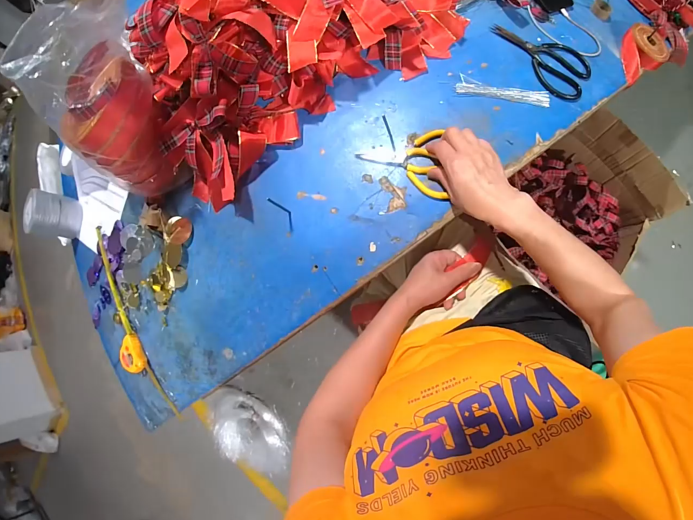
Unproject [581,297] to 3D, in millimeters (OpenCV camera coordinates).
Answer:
(284, 51, 332)

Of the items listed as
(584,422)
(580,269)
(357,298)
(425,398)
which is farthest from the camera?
(357,298)

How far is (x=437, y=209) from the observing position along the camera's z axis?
0.440 metres

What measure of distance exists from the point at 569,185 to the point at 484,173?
79.8cm

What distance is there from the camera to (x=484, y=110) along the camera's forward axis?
16.90 inches

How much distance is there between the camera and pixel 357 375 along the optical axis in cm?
40.2

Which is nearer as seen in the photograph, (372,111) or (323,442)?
(323,442)

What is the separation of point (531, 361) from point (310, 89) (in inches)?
18.79

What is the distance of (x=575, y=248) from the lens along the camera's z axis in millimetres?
327

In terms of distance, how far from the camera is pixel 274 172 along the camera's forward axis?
0.493 m

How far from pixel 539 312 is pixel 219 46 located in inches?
23.25

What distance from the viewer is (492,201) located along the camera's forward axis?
0.359 m

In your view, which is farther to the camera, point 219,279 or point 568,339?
point 219,279

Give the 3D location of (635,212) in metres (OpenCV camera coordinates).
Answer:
(0.913, -0.142, 0.754)

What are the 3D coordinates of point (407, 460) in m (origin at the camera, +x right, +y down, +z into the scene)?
(0.040, 0.151, 0.214)

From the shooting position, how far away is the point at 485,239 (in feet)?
1.706

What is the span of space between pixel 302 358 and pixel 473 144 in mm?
1010

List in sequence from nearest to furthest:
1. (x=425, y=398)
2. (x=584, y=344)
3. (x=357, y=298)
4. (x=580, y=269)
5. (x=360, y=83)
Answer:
(x=425, y=398), (x=580, y=269), (x=584, y=344), (x=360, y=83), (x=357, y=298)

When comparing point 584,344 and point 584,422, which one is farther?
point 584,344

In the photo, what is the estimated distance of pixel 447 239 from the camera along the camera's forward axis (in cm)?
51.5

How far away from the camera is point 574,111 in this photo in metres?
0.398

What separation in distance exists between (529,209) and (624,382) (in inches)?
9.24

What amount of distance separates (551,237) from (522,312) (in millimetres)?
140
